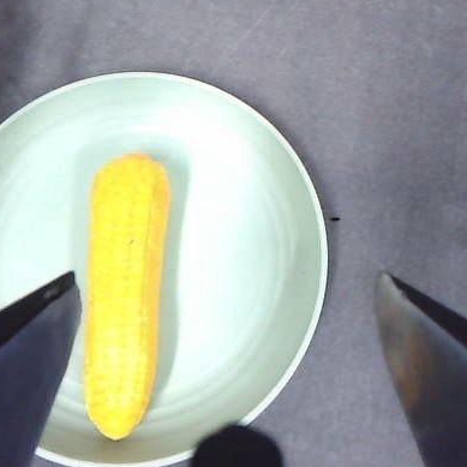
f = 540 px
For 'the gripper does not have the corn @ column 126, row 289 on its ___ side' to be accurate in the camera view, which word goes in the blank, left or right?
right
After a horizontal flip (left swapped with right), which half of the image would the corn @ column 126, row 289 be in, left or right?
right
